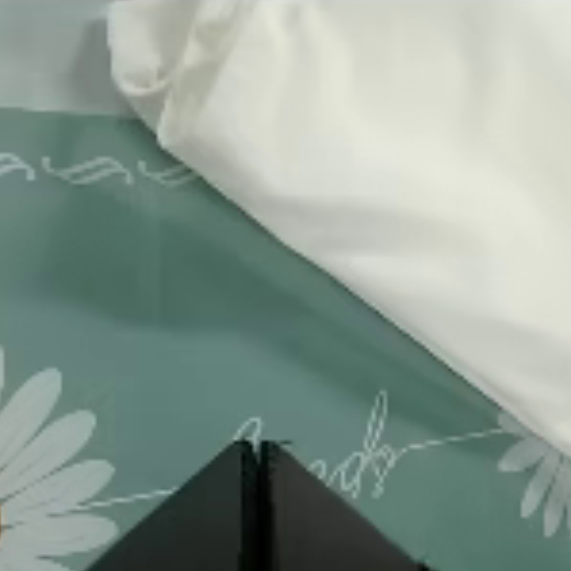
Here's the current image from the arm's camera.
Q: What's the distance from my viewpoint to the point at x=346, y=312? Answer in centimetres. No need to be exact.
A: 38 centimetres
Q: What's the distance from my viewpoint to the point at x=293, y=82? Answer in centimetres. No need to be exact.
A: 36 centimetres
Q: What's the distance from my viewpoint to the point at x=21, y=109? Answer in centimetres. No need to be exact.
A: 30 centimetres
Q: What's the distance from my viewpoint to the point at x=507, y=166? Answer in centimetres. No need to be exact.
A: 40 centimetres
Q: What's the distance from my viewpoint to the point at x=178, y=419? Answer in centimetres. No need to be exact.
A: 33 centimetres
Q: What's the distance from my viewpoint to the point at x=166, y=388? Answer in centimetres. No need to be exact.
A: 33 centimetres
